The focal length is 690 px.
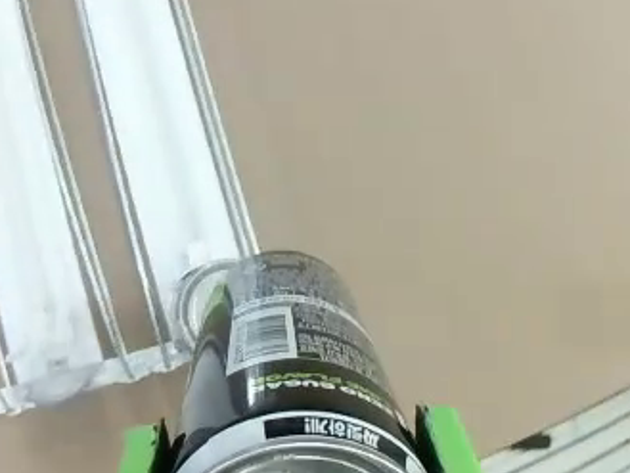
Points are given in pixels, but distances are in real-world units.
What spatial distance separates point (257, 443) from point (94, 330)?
40.0 centimetres

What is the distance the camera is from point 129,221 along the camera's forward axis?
1.619 feet

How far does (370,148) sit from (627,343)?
29.1 centimetres

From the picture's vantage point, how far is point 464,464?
0.119 metres

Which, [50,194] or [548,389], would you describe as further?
[548,389]

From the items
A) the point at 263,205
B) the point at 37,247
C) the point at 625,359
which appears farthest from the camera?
the point at 625,359

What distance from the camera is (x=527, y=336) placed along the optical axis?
0.558 meters

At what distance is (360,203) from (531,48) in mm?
220

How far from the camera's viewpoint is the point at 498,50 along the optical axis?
22.94 inches

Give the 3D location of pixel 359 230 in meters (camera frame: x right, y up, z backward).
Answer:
(0.034, 0.004, -0.537)

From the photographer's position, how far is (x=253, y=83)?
53.2 centimetres

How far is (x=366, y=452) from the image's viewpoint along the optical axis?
0.108m

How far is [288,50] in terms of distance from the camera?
54.1cm

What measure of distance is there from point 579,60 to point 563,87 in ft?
0.116

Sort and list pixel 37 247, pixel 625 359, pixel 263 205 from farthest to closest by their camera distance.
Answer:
pixel 625 359, pixel 263 205, pixel 37 247

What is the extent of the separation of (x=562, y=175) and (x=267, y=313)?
1.583 feet

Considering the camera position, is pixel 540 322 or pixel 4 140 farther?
pixel 540 322

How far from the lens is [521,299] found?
56.1cm

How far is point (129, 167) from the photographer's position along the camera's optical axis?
1.627ft

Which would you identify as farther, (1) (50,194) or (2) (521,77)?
(2) (521,77)

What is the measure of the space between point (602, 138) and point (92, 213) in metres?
0.444

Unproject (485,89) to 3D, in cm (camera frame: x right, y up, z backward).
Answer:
(14.6, 12.5, -57.5)

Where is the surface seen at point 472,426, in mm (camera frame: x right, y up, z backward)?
(128, -152, -538)
